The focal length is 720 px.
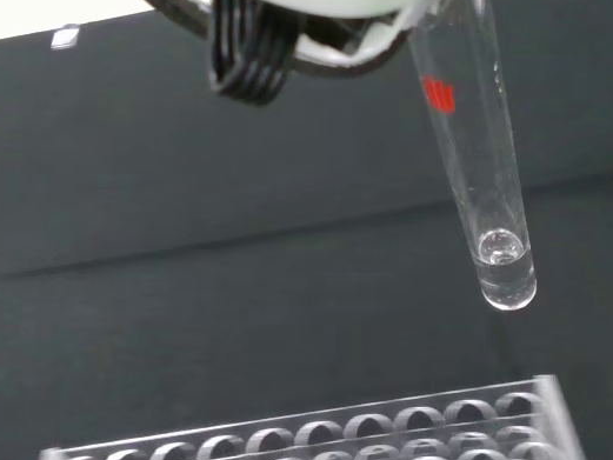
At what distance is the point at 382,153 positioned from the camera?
56.8 cm

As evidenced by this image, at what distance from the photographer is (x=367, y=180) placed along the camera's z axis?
55.1 centimetres

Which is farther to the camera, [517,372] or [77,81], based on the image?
[77,81]

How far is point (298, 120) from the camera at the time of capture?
0.61 m

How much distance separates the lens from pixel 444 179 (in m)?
0.54

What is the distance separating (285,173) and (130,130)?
0.16 m

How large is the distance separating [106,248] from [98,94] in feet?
0.66

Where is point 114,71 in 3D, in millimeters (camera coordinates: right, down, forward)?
(-186, -155, 709)

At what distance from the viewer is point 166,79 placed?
685 mm

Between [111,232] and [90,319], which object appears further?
[111,232]

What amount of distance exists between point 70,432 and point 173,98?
32.6cm

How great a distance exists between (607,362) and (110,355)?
0.31 metres

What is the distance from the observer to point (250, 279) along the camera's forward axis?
1.661 ft

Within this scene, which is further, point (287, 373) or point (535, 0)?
point (535, 0)

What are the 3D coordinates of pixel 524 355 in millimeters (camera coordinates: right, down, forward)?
(131, 76, 430)

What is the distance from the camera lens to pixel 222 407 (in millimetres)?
443

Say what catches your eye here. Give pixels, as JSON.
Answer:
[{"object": "glass test tube", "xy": [478, 150]}]

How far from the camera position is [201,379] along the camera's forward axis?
459 millimetres
